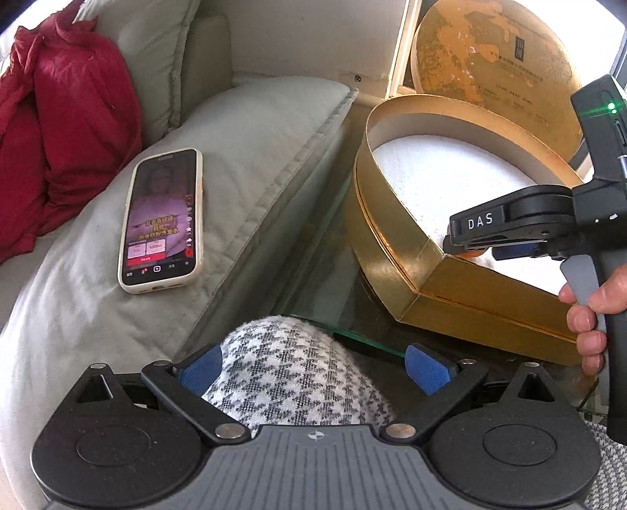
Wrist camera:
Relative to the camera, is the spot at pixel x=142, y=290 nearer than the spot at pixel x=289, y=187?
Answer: Yes.
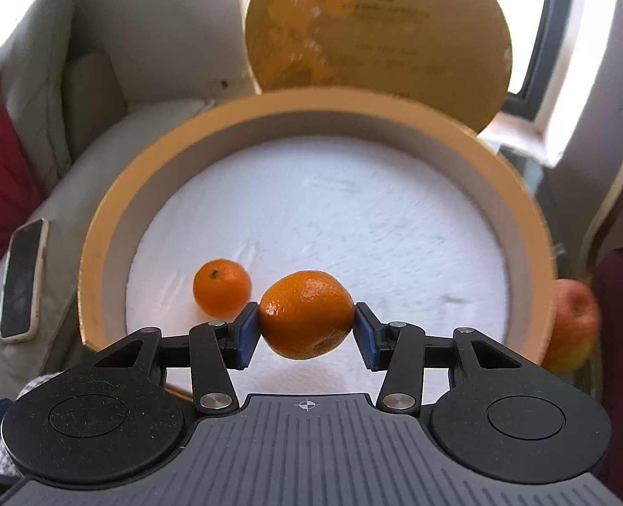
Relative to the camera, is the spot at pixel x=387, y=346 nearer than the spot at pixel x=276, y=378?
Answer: Yes.
